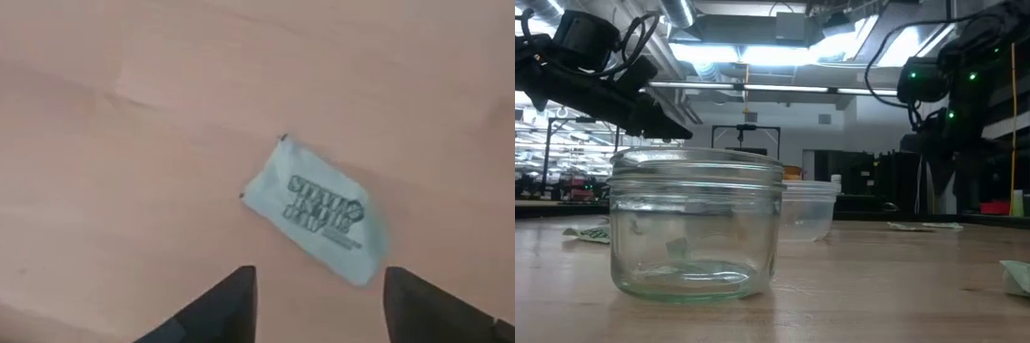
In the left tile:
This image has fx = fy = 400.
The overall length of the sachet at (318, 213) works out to 6 cm.
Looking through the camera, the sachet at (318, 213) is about 16 cm away.
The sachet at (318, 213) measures 3 cm across.
